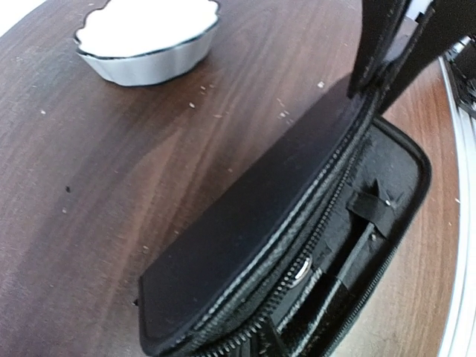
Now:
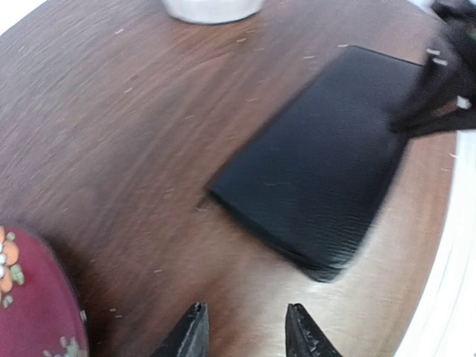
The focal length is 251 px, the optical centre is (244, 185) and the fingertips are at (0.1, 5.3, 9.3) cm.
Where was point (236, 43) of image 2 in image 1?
[185, 112]
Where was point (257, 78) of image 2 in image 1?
[221, 168]
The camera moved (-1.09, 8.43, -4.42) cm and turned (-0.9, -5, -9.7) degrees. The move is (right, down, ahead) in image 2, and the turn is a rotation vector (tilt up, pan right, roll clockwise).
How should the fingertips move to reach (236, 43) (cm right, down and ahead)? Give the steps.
Match in image 1: (185, 112)
Lens distortion: too large to triangulate
Depth by eye ≈ 23.9 cm
Right of the camera ≈ -0.9 cm
Down from the camera ≈ -15.2 cm
From the fingertips = (right, down, depth) − fingertips = (-0.9, -15.2, 23.9) − (0.1, 5.3, 9.3) = (-1.0, -20.5, 14.6) cm
Would closing now pinch that exact spot? no
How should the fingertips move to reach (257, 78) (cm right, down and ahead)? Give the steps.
Match in image 1: (221, 168)
Lens distortion: too large to triangulate
Depth by eye ≈ 22.1 cm
Right of the camera ≈ 1.3 cm
Down from the camera ≈ -10.1 cm
From the fingertips = (right, down, depth) − fingertips = (1.3, -10.1, 22.1) − (0.1, 5.3, 9.3) = (1.2, -15.4, 12.8) cm
Would closing now pinch that exact spot? no
